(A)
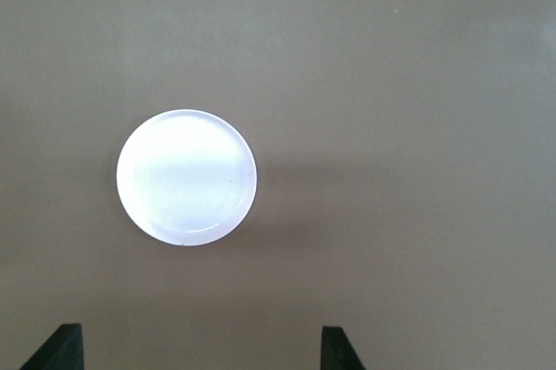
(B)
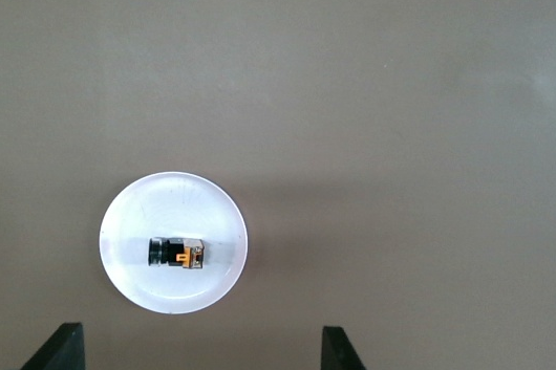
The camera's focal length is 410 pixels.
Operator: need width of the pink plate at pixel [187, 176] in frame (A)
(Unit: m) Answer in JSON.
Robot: {"estimate_m": 0.187}
